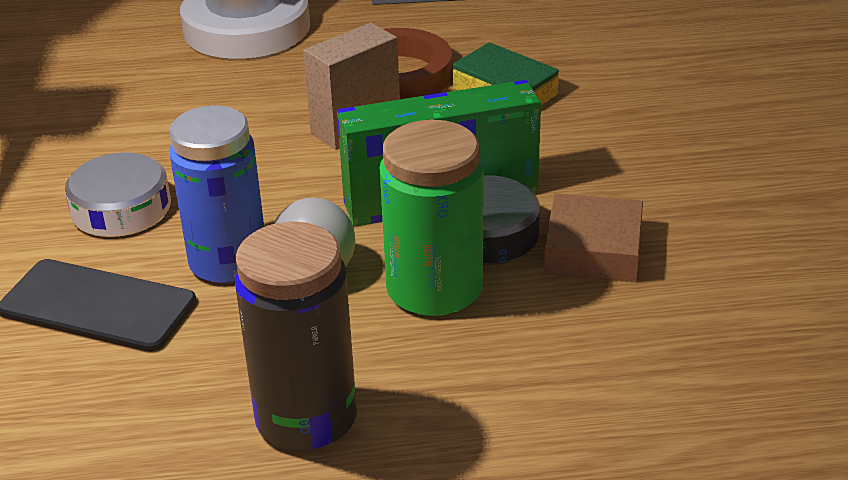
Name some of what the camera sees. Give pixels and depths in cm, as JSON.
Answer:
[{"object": "can", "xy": [118, 195], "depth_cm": 107.4}, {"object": "jar", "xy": [432, 217], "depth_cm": 93.2}]

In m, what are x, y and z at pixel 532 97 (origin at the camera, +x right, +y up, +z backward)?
(0.089, 0.118, -1.069)

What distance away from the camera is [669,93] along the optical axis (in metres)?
1.252

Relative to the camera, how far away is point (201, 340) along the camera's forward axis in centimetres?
97.9

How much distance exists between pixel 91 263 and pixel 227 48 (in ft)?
1.115

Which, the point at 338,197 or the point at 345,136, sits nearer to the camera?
the point at 345,136

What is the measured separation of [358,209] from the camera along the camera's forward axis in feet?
3.543

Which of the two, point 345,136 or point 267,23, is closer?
point 345,136

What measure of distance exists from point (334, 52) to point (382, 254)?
0.671 feet

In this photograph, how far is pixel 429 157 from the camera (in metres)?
0.925

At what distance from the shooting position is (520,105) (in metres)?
1.061

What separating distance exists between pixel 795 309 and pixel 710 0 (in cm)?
51.9

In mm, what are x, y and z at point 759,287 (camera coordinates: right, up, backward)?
(262, -37, -1014)

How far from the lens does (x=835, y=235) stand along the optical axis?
1.065 metres

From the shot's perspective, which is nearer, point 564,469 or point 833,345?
point 564,469

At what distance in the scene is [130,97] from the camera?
1.270m

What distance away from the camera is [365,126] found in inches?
40.93

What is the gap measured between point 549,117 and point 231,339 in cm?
40.6
